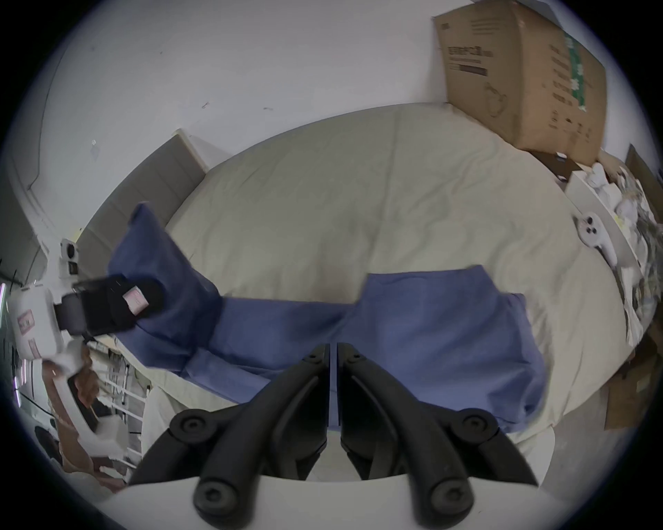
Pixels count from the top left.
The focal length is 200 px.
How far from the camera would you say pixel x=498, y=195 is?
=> roughly 25.8 centimetres
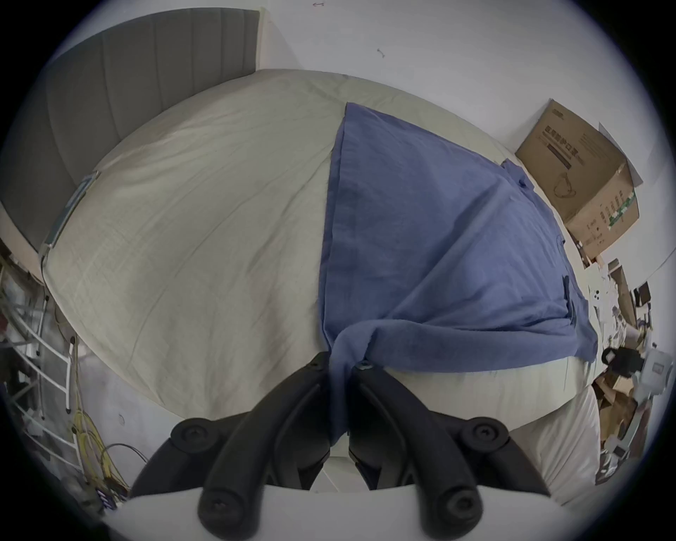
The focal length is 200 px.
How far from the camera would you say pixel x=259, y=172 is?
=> roughly 18.4 centimetres
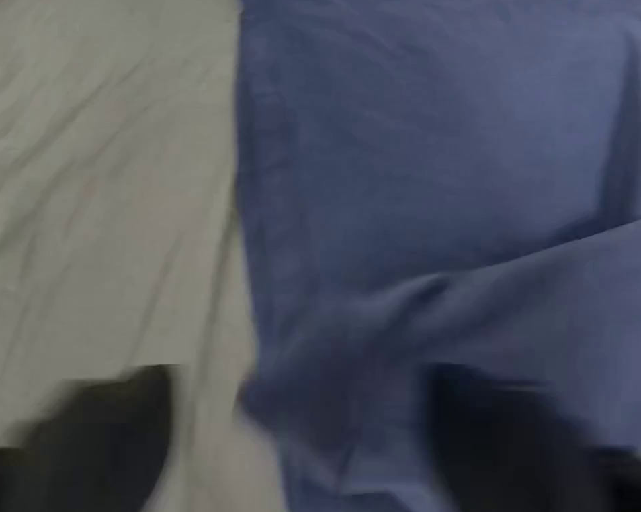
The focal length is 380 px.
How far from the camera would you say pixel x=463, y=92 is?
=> roughly 21.3 centimetres
